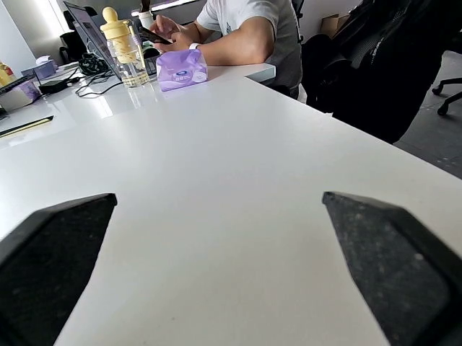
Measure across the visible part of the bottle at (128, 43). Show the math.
Physical size ≈ 8.3 cm
Edge pixels: (110, 51), (140, 39)
Size in pixels = sqrt((140 - 110)^2 + (51 - 39)^2) = 32 px
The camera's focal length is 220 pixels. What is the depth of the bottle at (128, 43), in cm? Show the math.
Distance from the camera = focal length * physical size / size in pixels = 220 * 8.3 / 32 = 57.1 cm
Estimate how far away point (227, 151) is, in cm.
28.3
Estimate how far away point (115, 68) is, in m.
0.670
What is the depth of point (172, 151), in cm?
31.0
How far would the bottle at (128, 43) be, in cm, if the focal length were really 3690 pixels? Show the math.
Distance from the camera = focal length * physical size / size in pixels = 3690 * 8.3 / 32 = 957.1 cm
